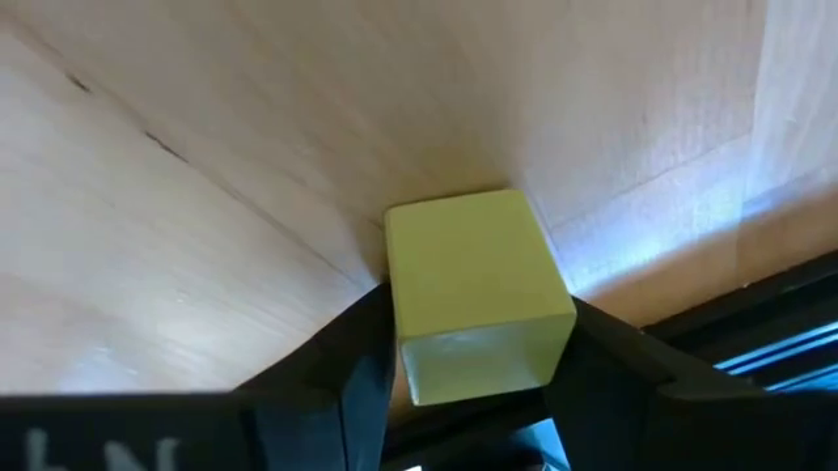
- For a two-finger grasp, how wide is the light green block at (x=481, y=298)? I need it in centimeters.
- 2.9 cm.
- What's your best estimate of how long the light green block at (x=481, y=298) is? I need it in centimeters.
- 4.2 cm.
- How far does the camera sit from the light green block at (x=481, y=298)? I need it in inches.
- 2.9 in.
